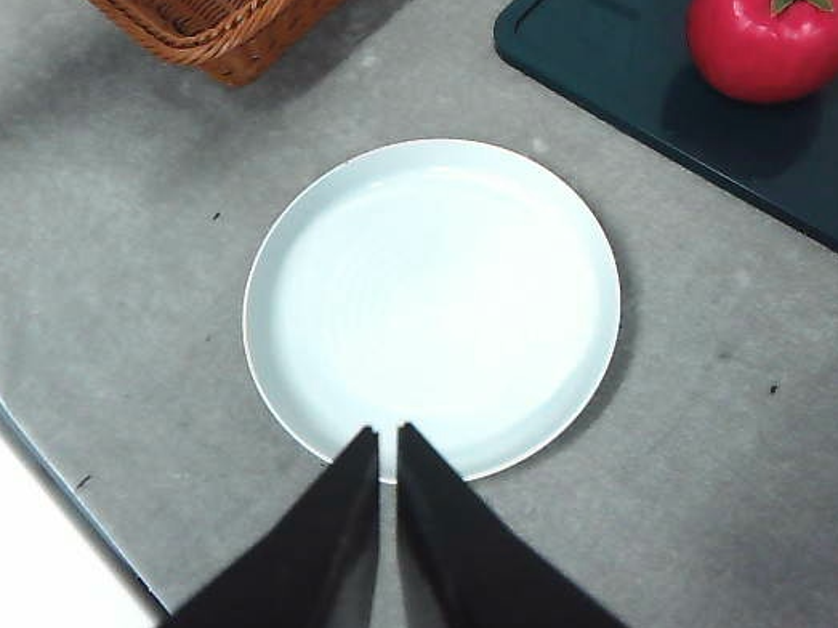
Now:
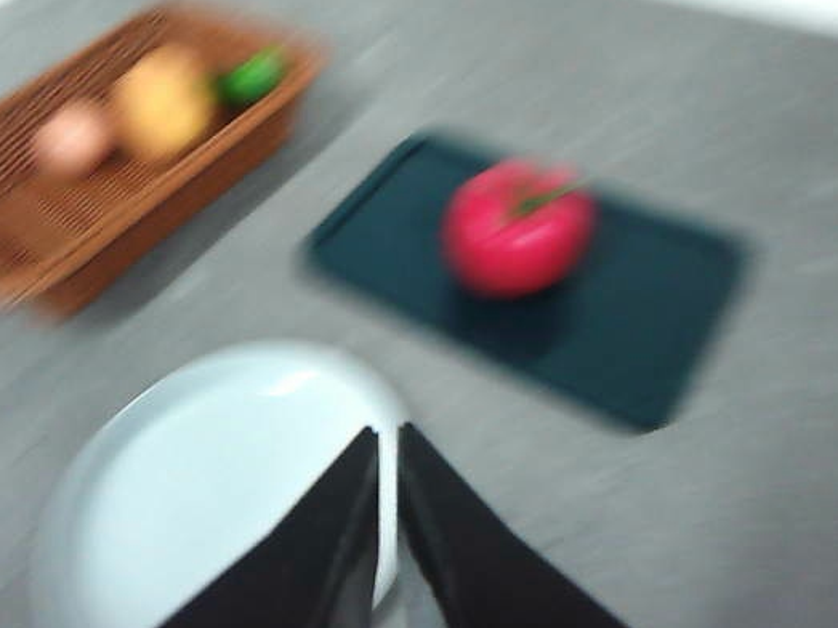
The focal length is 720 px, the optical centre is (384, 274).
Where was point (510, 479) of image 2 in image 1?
[724, 314]
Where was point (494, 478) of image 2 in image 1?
[705, 310]
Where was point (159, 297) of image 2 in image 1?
[339, 69]
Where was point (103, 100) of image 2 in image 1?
out of view
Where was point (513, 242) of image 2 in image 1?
[782, 33]
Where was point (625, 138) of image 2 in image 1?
out of view
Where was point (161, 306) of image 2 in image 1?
[341, 80]
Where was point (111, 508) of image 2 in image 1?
[294, 287]
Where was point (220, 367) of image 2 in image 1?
[406, 155]
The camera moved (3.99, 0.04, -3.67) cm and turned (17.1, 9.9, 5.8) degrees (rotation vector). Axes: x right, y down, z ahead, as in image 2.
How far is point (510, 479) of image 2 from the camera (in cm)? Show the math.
In image 1: (724, 314)
Lens distortion: small
With the camera's turn undone = (724, 314) rotated by (-17.1, -9.9, -5.8) degrees = (608, 501)
Parallax in x = 608 - 510 = 98 px
Pixels from centre = 608 - 384 = 224 px
Depth = (focal length * move right - pixels from centre * move ahead) / parallax = (720 * 3.99 - 224 * (-3.67)) / 98 = (2872.8 - (-822.08)) / 98 = 3694.88 / 98 = 37.7 cm
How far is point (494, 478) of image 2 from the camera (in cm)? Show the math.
In image 1: (705, 310)
Lens distortion: small
With the camera's turn undone = (705, 310) rotated by (-17.1, -9.9, -5.8) degrees = (590, 499)
Parallax in x = 590 - 494 = 96 px
Pixels from centre = 590 - 384 = 206 px
Depth = (focal length * move right - pixels from centre * move ahead) / parallax = (720 * 3.99 - 206 * (-3.67)) / 96 = (2872.8 - (-756.02)) / 96 = 3628.82 / 96 = 37.8 cm
